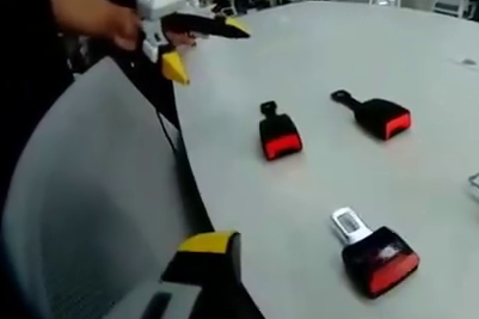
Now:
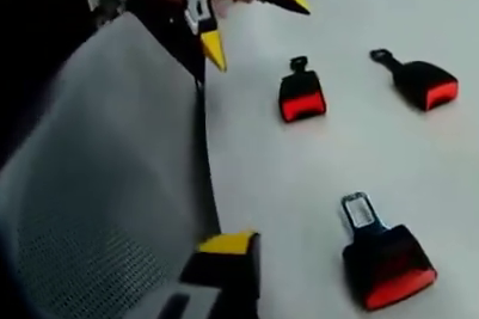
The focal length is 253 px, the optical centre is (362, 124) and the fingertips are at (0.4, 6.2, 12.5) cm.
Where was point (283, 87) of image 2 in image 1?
[262, 130]
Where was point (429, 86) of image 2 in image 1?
[387, 119]
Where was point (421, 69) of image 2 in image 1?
[378, 106]
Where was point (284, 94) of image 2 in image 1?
[265, 136]
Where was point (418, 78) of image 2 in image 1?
[377, 113]
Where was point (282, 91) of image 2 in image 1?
[262, 133]
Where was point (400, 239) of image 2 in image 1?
[385, 237]
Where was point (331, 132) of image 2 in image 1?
[309, 165]
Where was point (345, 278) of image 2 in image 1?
[346, 275]
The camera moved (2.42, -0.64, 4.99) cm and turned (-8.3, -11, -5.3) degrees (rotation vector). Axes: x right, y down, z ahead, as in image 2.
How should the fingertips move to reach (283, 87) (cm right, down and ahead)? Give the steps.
Match in image 1: (262, 130)
Lens distortion: too large to triangulate
Depth by eye: about 28.1 cm
Right of the camera: about -9.1 cm
Down from the camera: about -4.2 cm
Offset = (right, down, depth) - fingertips = (-9.1, -4.2, 28.1) - (0.4, 6.2, 12.5) = (-9.5, -10.4, 15.6) cm
Between the fingers? no
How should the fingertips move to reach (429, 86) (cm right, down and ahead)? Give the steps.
Match in image 1: (387, 119)
Lens distortion: too large to triangulate
Depth by eye: about 25.6 cm
Right of the camera: about 7.0 cm
Down from the camera: about -3.9 cm
Offset = (right, down, depth) - fingertips = (7.0, -3.9, 25.6) - (0.4, 6.2, 12.5) = (6.6, -10.1, 13.1) cm
Between the fingers? no
